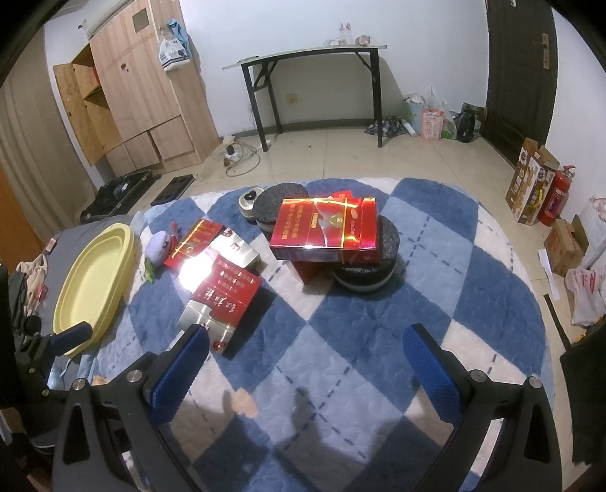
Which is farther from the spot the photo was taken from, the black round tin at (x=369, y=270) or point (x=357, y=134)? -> point (x=357, y=134)
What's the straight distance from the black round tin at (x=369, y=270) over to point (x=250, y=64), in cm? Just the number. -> 162.0
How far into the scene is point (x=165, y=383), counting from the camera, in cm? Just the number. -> 6.2
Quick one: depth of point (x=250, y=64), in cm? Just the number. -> 119.7
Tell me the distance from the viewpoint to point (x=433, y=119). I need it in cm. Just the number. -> 140.5
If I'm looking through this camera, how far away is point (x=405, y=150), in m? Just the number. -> 1.438
